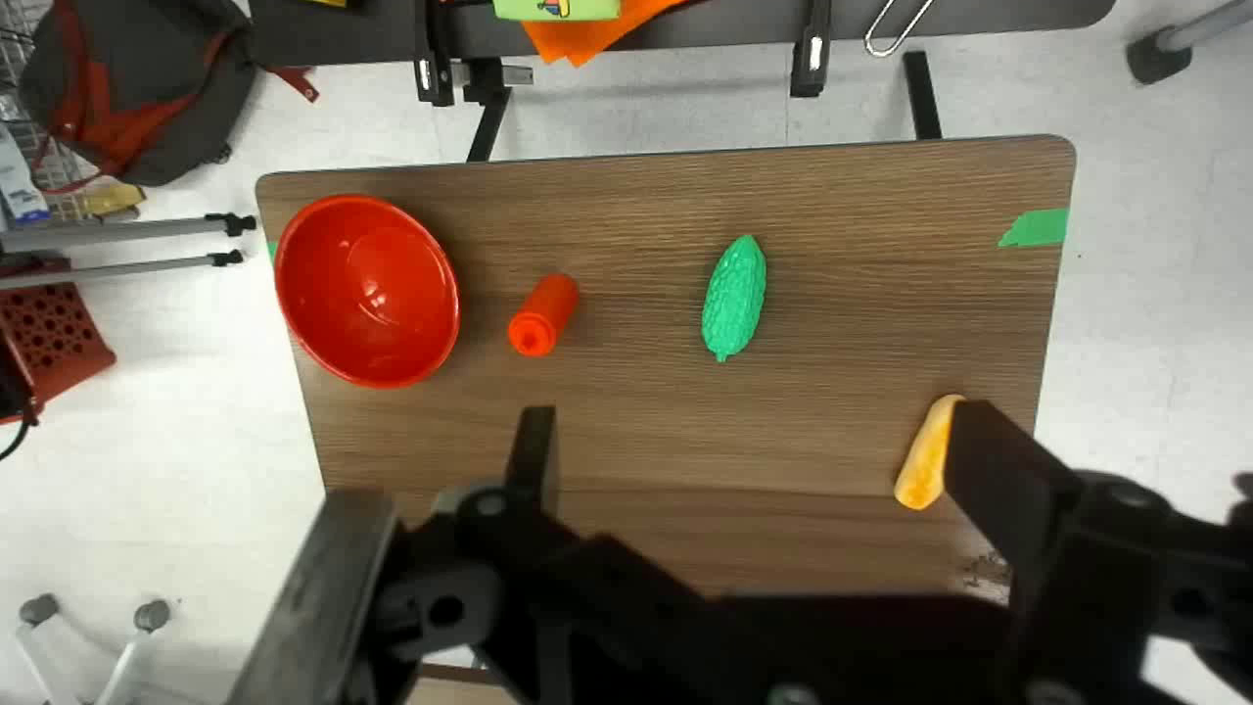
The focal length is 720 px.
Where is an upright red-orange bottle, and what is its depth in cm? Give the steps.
Position in the image: (542, 313)
Endpoints: (523, 302), (565, 326)
Size in pixels = sqrt((565 - 523)^2 + (326 - 302)^2) = 48 px
Physical size: about 3.6 cm
Depth = focal length * physical size / size in pixels = 720 * 3.6 / 48 = 54.0 cm
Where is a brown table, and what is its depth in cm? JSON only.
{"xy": [860, 196], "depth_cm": 52.4}
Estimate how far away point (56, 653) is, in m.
2.052
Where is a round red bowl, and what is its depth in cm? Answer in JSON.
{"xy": [366, 291], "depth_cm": 61.2}
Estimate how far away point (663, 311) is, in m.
0.584
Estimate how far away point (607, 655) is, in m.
0.085
